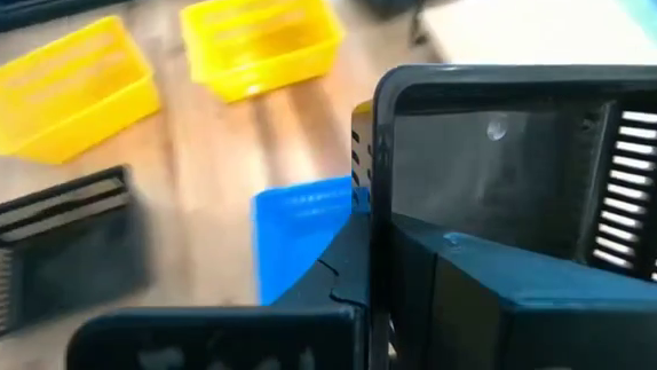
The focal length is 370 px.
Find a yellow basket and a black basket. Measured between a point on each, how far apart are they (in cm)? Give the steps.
Yellow basket: at (60, 99), depth ≈ 42.3 cm
Black basket: at (56, 254), depth ≈ 34.8 cm
Difference across the image ≈ 16.9 cm
Depth difference = 42.3 − 34.8 = 7.5 cm
Distance = √(difference across the image² + depth difference²) = √(16.9² + 7.5²) = 18.5 cm
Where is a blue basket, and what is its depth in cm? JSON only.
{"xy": [301, 211], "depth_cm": 33.3}
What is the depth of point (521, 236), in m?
0.158
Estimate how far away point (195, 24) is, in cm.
41.6
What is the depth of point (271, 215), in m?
0.320
